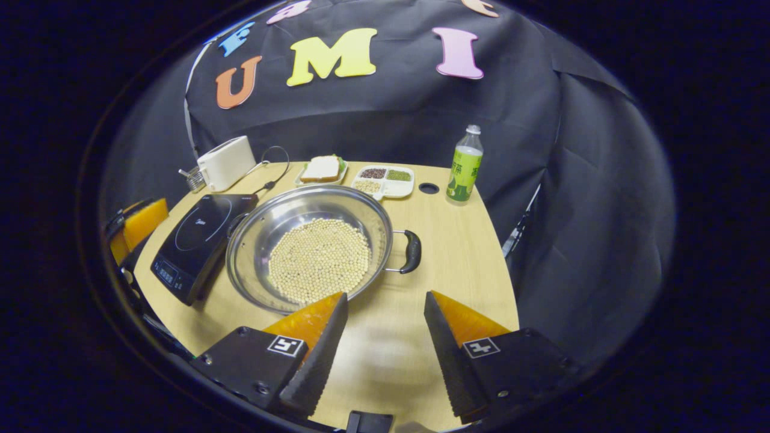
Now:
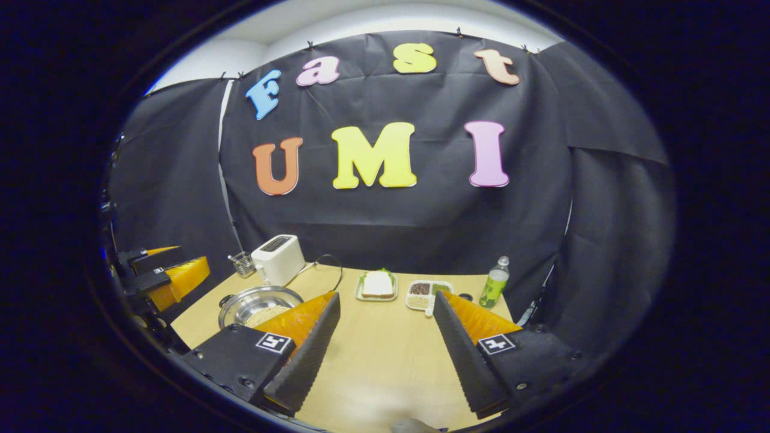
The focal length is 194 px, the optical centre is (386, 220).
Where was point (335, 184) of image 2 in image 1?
[289, 82]
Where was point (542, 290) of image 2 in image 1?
[526, 214]
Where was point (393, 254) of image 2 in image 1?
[348, 142]
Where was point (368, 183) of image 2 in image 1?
[323, 75]
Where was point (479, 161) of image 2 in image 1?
[448, 55]
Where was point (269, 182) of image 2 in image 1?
[227, 98]
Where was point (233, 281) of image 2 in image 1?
[185, 201]
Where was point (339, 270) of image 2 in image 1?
[287, 164]
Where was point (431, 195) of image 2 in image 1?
[392, 81]
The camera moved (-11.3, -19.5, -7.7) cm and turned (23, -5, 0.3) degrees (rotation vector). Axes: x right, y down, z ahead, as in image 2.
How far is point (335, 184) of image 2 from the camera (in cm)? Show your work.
Same point in image 1: (289, 82)
Lens distortion: too large to triangulate
Estimated depth ≈ 84.0 cm
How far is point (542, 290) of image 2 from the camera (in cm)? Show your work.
Same point in image 1: (526, 214)
Lens distortion: too large to triangulate
Estimated depth ≈ 76.7 cm
